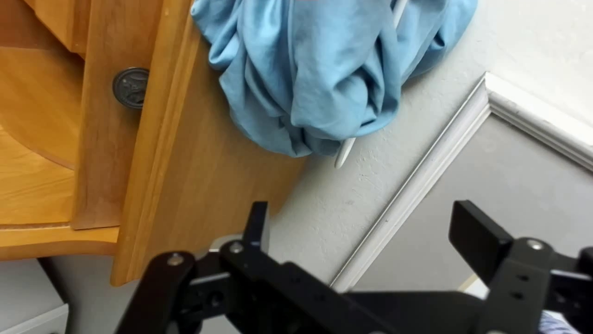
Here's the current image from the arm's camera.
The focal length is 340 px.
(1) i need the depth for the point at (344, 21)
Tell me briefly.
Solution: The camera is 19.0 cm from the point at (344, 21).
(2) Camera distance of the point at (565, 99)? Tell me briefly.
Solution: That's 30.9 cm.
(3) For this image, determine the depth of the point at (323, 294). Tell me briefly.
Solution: Around 8.5 cm.
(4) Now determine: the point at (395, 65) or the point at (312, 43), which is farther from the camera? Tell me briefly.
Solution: The point at (395, 65), it's more distant.
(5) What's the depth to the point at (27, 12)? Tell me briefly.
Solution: It's 47.0 cm away.
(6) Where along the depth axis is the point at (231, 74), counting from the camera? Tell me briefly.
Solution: Estimated at 21.7 cm.
